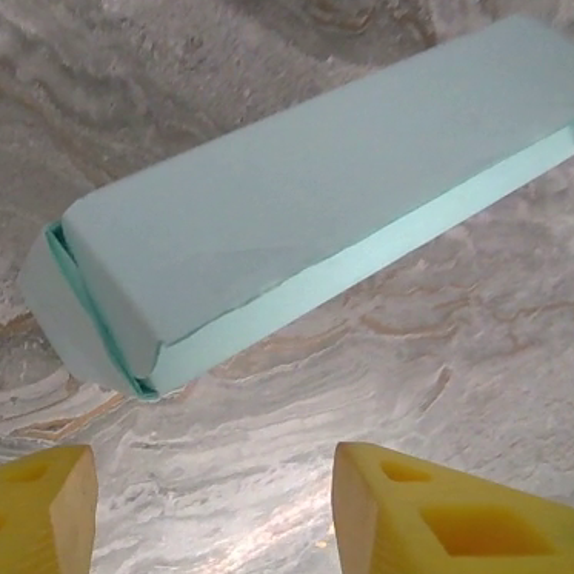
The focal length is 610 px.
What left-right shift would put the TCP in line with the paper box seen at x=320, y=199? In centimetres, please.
With respect to the gripper tips, the lateral displacement of the paper box seen at x=320, y=199 is 2.2 centimetres right.

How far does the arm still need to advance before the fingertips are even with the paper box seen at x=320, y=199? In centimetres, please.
The approach depth from the fingertips to the paper box seen at x=320, y=199 is about 4.7 centimetres.

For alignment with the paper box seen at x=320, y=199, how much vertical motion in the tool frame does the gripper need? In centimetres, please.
Looking through the wrist camera, the vertical separation between the gripper's forward line and the paper box seen at x=320, y=199 is 2.8 centimetres up.

